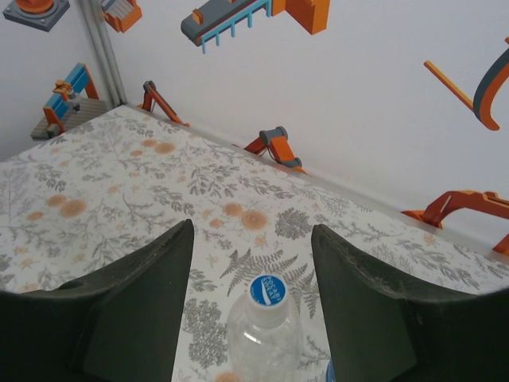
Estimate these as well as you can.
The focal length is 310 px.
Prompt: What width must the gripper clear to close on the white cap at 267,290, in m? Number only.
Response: 0.027

